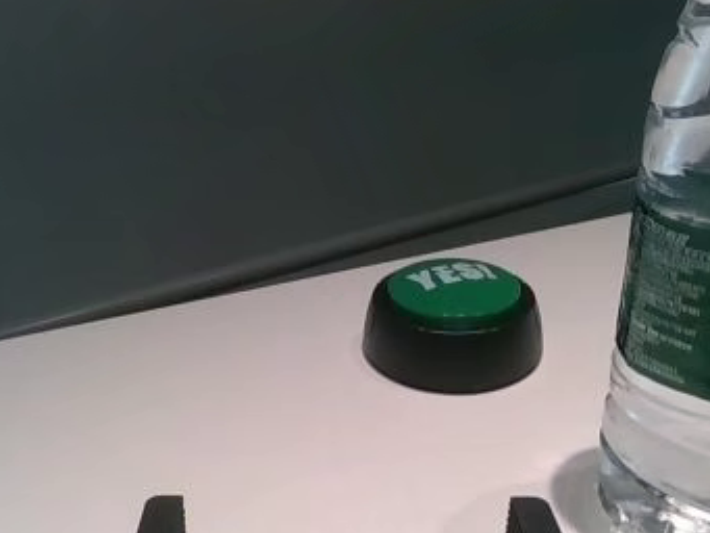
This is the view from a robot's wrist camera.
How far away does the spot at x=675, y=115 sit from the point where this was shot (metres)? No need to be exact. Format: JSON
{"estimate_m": 0.22}
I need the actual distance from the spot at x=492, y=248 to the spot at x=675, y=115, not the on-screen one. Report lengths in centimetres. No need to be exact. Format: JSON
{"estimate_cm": 29}
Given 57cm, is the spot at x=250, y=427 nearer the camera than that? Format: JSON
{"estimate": true}
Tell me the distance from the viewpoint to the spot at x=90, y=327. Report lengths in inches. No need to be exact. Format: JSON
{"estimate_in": 17}
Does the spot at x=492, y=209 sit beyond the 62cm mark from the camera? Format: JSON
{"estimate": true}
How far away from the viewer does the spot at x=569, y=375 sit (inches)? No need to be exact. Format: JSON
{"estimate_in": 15}
